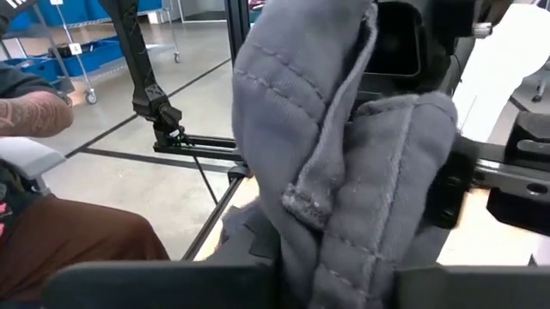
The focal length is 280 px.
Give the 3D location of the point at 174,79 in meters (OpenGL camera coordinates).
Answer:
(-1.359, 1.022, -3.686)

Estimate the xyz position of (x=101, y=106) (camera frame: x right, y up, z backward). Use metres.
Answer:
(-1.973, 0.568, -3.120)

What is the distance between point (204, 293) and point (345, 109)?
0.053 m

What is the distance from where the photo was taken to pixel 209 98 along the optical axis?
3137mm

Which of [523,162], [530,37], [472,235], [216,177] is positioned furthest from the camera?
[216,177]

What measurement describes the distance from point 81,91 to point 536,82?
16.917 feet

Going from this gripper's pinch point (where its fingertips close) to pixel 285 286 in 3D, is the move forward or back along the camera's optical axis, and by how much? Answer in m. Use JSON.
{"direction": "back", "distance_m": 0.040}

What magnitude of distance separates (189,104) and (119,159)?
1.098 metres

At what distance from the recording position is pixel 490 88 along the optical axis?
1.492m

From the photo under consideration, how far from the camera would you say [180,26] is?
18.673 ft

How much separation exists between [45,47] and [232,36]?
3698mm

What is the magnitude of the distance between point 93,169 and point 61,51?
1.965 meters

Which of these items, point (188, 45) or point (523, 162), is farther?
point (188, 45)

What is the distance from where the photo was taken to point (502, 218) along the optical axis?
138 millimetres

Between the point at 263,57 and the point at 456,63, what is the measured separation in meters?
0.159

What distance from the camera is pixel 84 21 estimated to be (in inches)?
120.55

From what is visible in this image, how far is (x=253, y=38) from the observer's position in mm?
66

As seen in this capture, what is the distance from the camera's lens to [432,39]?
124mm

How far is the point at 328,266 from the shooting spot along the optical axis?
0.062m

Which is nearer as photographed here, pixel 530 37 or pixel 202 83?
pixel 530 37

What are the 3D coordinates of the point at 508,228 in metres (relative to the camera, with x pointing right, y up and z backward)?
(0.397, -0.124, -0.470)

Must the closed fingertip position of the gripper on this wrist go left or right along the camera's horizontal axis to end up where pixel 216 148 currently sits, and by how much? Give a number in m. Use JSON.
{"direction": "left", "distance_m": 0.167}

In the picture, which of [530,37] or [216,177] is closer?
[530,37]

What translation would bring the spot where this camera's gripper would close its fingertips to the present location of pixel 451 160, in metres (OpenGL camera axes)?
(0.064, 0.017, -0.008)

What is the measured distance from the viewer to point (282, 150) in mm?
67

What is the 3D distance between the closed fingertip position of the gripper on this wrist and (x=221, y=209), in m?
0.468

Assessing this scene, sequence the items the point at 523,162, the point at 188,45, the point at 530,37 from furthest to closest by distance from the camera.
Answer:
1. the point at 188,45
2. the point at 530,37
3. the point at 523,162
